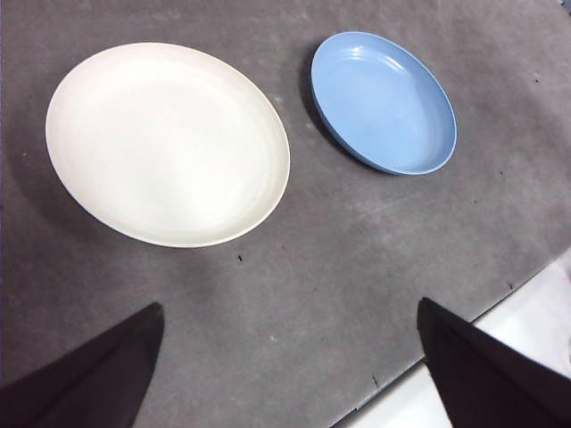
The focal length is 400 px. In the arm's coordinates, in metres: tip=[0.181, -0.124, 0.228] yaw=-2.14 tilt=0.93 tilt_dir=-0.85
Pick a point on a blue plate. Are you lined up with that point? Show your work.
Blue plate: at (384, 100)
Spot straight below the gripper: (193, 391)
Offset right in the picture: about 0.192 m
Offset up in the picture: about 0.340 m
Picture right, in the arm's axes = (cos(yaw), sin(yaw)) = (cos(-2.14), sin(-2.14)) = (-0.539, -0.842)
Picture up, in the arm's axes = (-sin(yaw), cos(yaw)) = (0.842, -0.539)
Move = offset right * picture right + offset up * picture up = 0.192 * (-0.539, -0.842) + 0.340 * (0.842, -0.539) = (0.183, -0.345) m
Goal = tip + move = (0.181, -0.124) + (0.183, -0.345) = (0.364, -0.469) m
Distance to move = sqrt(0.183^2 + (-0.345)^2) = 0.391 m
Lined up (within 0.02 m)? 0.391 >= 0.02, so no
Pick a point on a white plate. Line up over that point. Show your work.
White plate: at (167, 144)
Spot straight below the gripper: (193, 391)
Offset right in the picture: about -0.051 m
Offset up in the picture: about 0.202 m
Picture right, in the arm's axes = (cos(yaw), sin(yaw)) = (cos(-2.14), sin(-2.14)) = (-0.539, -0.842)
Picture up, in the arm's axes = (-sin(yaw), cos(yaw)) = (0.842, -0.539)
Move = offset right * picture right + offset up * picture up = -0.051 * (-0.539, -0.842) + 0.202 * (0.842, -0.539) = (0.198, -0.066) m
Goal = tip + move = (0.181, -0.124) + (0.198, -0.066) = (0.379, -0.190) m
Distance to move = sqrt(0.198^2 + (-0.066)^2) = 0.209 m
Lined up before the move (within 0.02 m)? 0.209 >= 0.02, so no
